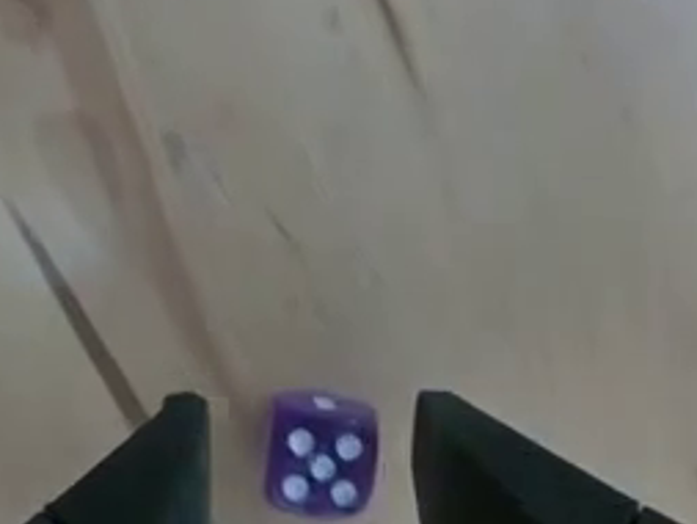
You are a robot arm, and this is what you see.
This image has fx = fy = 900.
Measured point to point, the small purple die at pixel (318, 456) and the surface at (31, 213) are 5.0 cm apart.
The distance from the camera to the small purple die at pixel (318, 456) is 11.8 cm.
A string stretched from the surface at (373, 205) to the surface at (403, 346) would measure 1.9 cm.
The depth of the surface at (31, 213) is 11.6 cm.
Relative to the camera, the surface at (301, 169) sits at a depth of 11.9 cm.
